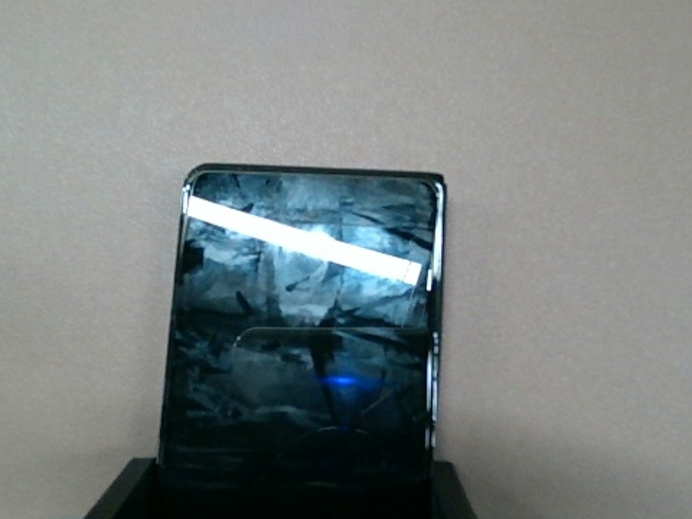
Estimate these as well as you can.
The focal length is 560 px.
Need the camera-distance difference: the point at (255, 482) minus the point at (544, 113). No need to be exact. -0.03 m
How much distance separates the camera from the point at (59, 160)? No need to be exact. 0.16 m
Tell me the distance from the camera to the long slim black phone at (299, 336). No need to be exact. 0.14 m
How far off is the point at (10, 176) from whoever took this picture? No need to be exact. 0.16 m
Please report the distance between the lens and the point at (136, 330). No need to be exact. 0.16 m
